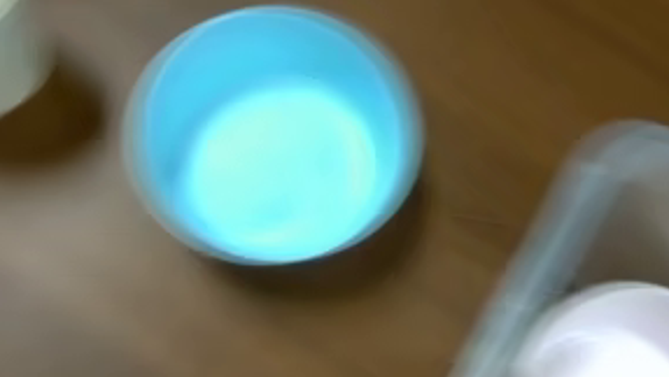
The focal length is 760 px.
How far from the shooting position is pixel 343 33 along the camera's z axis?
0.385 m

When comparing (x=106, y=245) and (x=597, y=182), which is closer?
(x=597, y=182)

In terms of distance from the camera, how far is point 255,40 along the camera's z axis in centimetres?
38.6

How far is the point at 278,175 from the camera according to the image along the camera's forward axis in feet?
1.272

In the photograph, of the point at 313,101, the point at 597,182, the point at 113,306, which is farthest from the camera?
the point at 313,101

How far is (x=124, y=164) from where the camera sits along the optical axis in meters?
0.384

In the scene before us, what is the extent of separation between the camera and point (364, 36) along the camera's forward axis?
419 mm

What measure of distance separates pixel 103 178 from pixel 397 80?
15.7 centimetres

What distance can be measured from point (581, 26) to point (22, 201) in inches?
12.34

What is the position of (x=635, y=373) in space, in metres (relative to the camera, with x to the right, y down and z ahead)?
(0.131, 0.081, 0.315)

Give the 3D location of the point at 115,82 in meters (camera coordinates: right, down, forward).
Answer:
(-0.108, -0.054, 0.399)

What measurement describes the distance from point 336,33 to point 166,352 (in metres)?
0.173

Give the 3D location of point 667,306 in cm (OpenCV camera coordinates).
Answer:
(14.3, 5.1, 30.9)

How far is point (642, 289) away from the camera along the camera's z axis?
0.307m

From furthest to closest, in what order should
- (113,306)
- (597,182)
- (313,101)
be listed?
(313,101) > (113,306) > (597,182)

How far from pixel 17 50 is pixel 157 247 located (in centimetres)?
10.7

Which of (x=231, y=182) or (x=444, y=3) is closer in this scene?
(x=231, y=182)

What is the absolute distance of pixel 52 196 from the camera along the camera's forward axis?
0.376 metres

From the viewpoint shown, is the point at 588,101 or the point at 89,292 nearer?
the point at 89,292

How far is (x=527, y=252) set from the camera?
1.264ft

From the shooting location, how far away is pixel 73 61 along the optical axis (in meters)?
0.401

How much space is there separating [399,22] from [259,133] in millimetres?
103

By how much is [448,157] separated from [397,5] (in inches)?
3.72
